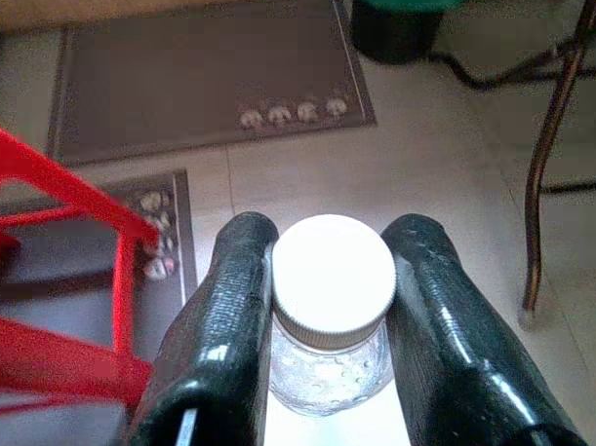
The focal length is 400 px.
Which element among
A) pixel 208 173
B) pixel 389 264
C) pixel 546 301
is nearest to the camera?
pixel 389 264

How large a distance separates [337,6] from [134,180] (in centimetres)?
69.4

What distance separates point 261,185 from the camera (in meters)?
0.861

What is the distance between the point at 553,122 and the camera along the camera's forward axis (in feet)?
1.972

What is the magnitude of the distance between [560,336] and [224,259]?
0.834 metres

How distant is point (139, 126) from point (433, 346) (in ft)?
3.257

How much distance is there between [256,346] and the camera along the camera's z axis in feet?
0.191

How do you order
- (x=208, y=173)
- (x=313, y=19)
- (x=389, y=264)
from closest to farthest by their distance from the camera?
(x=389, y=264), (x=208, y=173), (x=313, y=19)

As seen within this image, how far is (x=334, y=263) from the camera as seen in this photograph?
0.080 meters

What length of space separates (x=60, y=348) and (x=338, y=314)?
22.08 inches

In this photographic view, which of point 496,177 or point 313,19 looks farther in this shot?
point 313,19

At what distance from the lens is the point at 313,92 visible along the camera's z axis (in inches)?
37.26

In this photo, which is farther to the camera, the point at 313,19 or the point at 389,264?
the point at 313,19

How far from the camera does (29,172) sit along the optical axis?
54.4 cm

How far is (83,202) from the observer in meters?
0.640

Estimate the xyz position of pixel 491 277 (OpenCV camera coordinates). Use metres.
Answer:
(0.374, 0.104, 0.762)

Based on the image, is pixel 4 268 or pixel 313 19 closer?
pixel 4 268

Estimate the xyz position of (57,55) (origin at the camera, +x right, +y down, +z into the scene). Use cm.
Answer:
(-63.6, -44.2, 103.8)

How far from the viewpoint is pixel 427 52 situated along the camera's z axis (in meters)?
0.965

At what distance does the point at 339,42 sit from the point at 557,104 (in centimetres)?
57.7

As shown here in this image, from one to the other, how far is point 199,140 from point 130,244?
0.305 m

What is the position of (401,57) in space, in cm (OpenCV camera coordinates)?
(25.0, -40.1, 94.8)

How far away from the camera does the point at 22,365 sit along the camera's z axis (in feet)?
1.484
